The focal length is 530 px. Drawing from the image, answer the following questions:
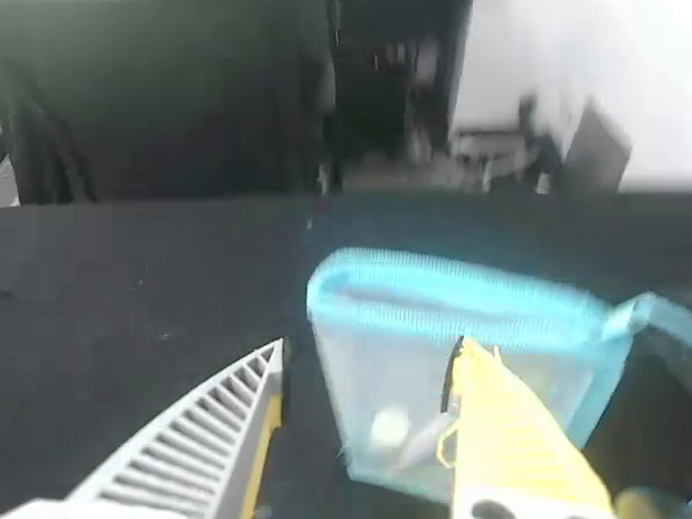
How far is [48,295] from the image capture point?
51.9 centimetres

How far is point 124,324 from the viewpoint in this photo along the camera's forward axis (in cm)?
49.2

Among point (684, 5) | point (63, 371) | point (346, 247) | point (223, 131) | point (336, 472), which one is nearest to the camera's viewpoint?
point (336, 472)

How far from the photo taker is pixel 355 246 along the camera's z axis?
569 mm

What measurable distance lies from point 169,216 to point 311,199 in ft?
0.542

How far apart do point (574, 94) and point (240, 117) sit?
1303 millimetres

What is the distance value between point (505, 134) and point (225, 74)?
1518 mm

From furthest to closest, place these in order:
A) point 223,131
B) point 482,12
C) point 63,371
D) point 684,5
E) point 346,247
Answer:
point 482,12
point 684,5
point 223,131
point 346,247
point 63,371

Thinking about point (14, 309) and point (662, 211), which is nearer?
point (14, 309)

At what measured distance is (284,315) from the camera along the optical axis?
498 mm

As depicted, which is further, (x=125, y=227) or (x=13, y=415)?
(x=125, y=227)

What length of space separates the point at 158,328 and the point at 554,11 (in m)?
1.647

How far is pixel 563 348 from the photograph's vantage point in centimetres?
18.6

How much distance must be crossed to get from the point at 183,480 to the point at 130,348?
1.388ft

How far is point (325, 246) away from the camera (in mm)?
569

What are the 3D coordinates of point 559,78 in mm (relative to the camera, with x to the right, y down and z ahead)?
(711, -605, 1773)

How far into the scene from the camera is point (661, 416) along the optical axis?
1.381ft

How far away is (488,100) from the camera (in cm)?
194.3

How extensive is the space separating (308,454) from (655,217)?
1.540 ft

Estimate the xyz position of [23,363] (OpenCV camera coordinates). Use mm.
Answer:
(-283, 91, 462)

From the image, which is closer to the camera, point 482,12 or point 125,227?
point 125,227

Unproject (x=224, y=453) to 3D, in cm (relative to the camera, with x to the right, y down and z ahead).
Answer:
(-2.1, 3.4, 9.3)

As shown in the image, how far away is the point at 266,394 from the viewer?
11.5cm
